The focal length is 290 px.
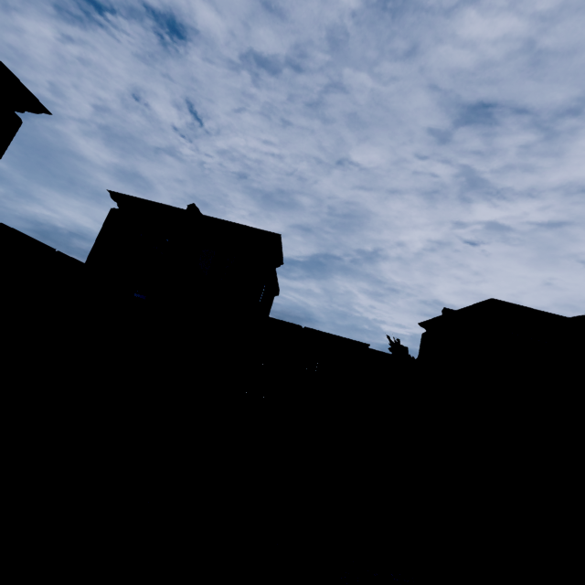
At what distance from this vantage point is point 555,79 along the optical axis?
7181 cm

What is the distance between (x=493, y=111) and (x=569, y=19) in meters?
21.1

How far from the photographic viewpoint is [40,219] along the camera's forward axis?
78000 mm

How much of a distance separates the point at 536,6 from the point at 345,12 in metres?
44.7

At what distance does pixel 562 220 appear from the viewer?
75.9 m

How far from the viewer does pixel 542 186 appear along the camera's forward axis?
76.9 meters

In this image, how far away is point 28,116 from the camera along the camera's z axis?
73.9 metres

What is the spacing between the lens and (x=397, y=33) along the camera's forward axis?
77375mm

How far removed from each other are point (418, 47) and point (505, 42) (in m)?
20.3

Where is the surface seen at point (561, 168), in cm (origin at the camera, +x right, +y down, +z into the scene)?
(6885, -3168, 7481)

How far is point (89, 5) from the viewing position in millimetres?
71438

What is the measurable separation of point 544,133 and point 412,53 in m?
40.1

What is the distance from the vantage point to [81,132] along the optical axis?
258 ft

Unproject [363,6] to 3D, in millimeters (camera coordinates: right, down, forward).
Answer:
(18437, -74341, 76125)

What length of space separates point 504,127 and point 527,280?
4116 cm

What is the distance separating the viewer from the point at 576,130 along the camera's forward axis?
237 feet

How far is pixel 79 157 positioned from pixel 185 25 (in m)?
45.0

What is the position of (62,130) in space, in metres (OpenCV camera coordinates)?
(-60.52, -42.71, 77.00)
